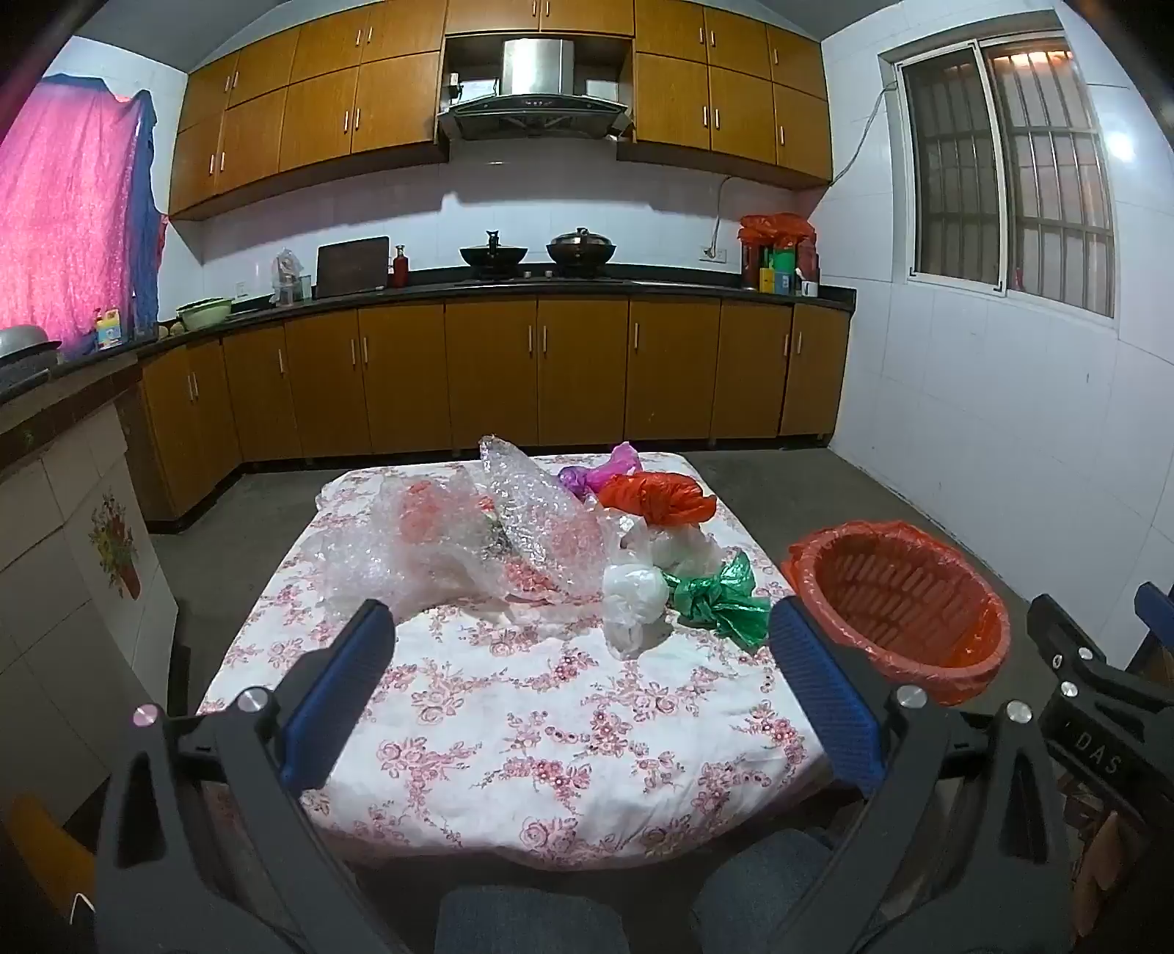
measured depth of the orange bag at (x=662, y=498):
0.411 m.
true width of the orange bag at (x=662, y=498):
0.049 m.
foreground pick, the basket at (x=894, y=594) vs the green bag at (x=719, y=601):
The green bag.
the orange bag at (x=662, y=498) overall length:
0.118 m.
